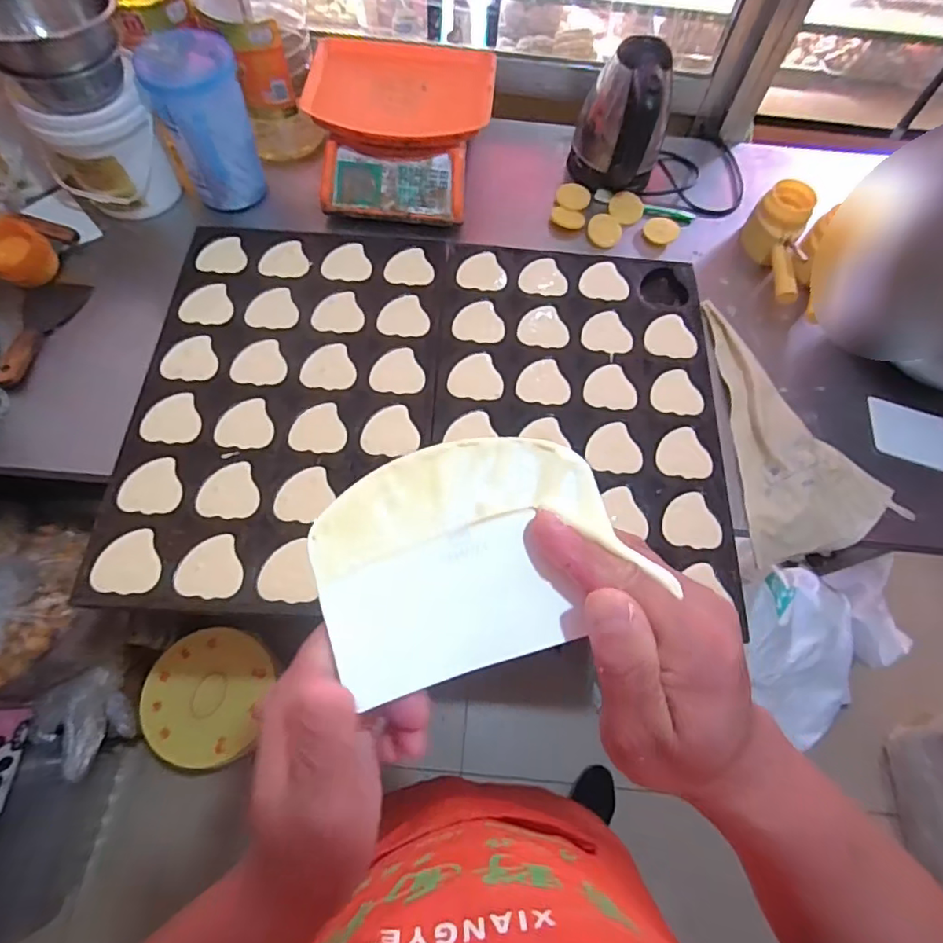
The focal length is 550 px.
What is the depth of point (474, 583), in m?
0.23
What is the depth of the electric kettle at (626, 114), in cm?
90.2
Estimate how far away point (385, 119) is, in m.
0.86
